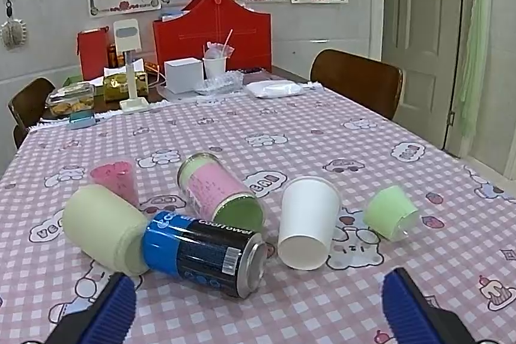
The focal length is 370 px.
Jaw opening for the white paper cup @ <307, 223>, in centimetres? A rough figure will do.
6 cm.
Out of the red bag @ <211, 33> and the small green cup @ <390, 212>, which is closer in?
The small green cup.
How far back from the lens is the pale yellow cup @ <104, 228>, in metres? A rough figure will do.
0.36 m.
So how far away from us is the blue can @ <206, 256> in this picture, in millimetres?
333 mm.
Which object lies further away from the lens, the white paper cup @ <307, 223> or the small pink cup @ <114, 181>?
The small pink cup.
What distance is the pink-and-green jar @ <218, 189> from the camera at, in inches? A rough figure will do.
17 in.
